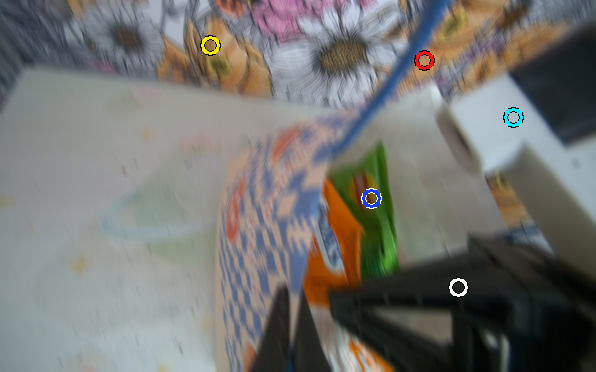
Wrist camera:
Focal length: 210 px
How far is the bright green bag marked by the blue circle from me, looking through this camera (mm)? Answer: 227
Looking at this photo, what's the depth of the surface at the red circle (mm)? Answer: 550
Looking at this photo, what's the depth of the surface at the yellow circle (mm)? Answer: 438
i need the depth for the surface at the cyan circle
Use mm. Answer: 76
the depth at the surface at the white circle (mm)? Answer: 84
